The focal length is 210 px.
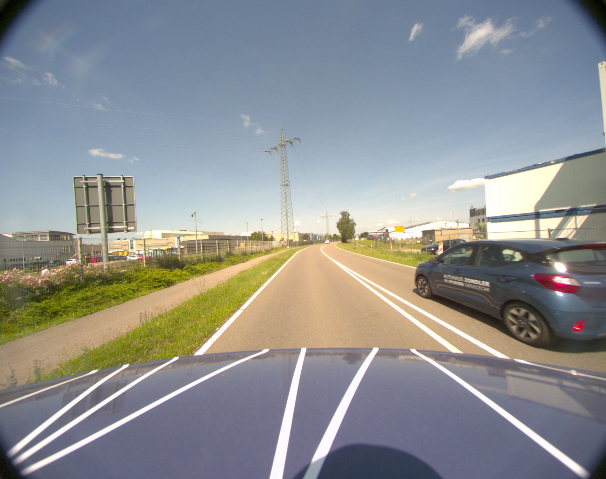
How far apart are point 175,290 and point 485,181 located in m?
18.6

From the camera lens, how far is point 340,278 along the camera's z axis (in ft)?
29.4

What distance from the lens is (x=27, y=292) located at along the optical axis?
215 inches

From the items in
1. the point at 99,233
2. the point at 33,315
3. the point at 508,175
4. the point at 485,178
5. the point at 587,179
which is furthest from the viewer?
the point at 485,178

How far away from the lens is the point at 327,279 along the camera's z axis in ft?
29.6

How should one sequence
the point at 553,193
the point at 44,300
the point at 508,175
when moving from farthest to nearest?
the point at 508,175 → the point at 553,193 → the point at 44,300

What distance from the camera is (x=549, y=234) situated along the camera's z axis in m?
9.39

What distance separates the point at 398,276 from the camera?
911 cm

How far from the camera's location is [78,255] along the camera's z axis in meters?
6.37

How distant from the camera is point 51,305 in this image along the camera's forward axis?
17.7ft

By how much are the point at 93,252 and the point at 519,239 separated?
20.3 metres

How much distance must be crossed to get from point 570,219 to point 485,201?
368 centimetres

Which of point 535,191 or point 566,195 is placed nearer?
point 566,195

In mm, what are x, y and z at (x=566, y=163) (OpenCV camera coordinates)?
(13379, -3962, 10837)

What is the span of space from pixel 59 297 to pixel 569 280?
10510 millimetres

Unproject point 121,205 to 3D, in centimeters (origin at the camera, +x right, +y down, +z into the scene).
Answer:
(-741, -148, 865)

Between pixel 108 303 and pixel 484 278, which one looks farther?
pixel 108 303

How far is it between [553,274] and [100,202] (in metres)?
12.7

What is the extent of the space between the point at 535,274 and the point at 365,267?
8.91m

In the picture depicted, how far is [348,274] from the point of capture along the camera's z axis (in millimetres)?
9999

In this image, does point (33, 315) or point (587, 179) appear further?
point (587, 179)

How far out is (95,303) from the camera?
594cm

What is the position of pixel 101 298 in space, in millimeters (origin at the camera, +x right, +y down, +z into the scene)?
(-5943, 1654, 6239)
